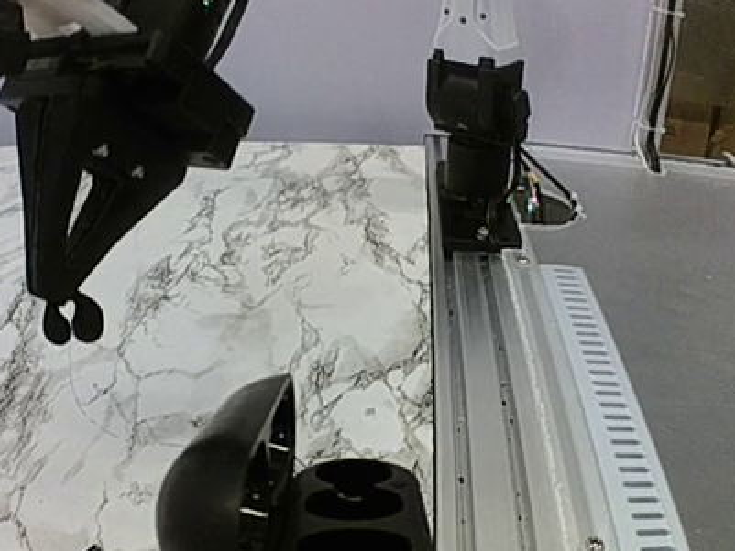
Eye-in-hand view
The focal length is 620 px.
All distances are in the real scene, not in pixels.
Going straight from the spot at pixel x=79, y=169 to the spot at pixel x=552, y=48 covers 65.2 cm.
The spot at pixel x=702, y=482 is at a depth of 29.7 cm.
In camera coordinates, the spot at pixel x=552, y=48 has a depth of 71.3 cm.
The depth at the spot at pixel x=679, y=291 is 46.9 cm.
